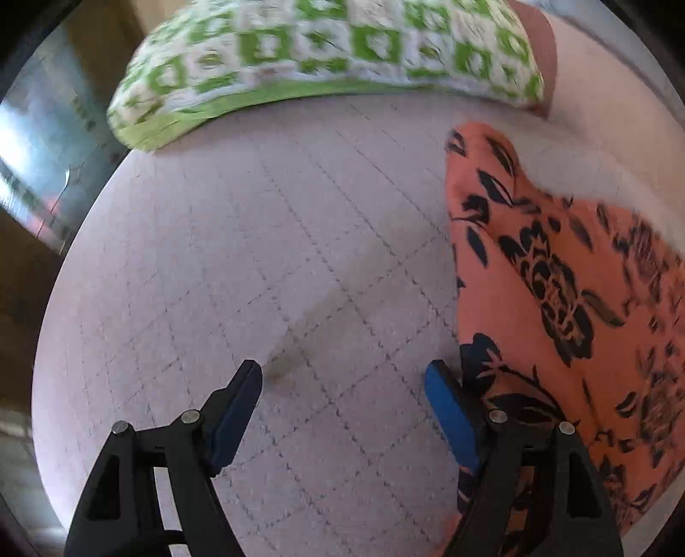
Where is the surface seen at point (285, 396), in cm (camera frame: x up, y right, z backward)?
(-4.7, -2.6, -11.4)

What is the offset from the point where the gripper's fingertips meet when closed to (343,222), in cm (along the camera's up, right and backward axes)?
(7.8, 0.1, -2.0)

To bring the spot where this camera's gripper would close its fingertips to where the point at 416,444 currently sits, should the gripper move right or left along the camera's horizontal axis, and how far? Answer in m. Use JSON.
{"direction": "right", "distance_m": 0.034}

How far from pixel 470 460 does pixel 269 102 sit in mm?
328

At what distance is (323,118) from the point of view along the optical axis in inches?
7.85

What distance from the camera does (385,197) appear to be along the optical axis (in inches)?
6.19

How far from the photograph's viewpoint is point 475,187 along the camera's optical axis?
0.363 ft

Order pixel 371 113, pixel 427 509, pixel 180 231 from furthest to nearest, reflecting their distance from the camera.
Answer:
1. pixel 371 113
2. pixel 180 231
3. pixel 427 509

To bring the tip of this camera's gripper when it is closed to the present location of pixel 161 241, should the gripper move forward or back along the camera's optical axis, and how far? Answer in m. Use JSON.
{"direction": "forward", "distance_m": 0.027}

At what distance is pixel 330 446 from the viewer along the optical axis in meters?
0.10

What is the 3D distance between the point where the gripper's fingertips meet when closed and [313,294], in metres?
0.04

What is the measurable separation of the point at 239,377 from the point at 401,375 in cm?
7.1

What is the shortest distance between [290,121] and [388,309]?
7.69 inches

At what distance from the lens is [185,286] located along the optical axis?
0.14m

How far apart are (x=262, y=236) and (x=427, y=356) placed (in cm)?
11.4

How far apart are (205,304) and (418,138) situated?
0.652ft

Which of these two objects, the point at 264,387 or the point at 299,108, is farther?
the point at 299,108

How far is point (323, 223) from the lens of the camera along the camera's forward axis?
0.15 meters

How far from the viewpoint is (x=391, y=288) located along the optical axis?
0.437 ft

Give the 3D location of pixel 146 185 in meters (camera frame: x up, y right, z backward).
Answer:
(0.109, -0.194, -0.191)

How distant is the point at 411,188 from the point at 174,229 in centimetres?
17.0

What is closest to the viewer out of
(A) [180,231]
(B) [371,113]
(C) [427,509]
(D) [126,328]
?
(C) [427,509]

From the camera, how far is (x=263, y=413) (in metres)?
0.11

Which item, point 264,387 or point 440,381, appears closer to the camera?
point 440,381

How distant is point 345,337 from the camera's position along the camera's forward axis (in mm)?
125

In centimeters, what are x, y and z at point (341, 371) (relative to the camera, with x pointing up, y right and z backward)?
(-3.5, 0.0, -11.8)
